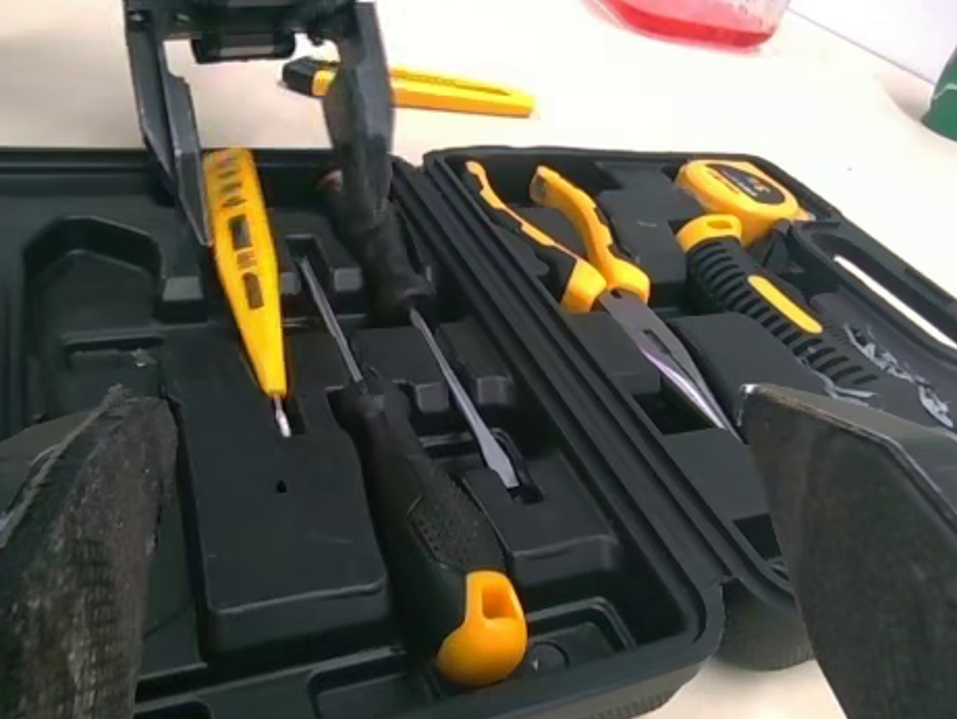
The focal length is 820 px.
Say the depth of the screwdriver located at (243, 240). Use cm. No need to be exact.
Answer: 25cm
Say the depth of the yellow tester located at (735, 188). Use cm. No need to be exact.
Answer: 36cm
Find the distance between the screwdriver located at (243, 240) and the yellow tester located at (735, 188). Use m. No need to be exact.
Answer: 0.22m
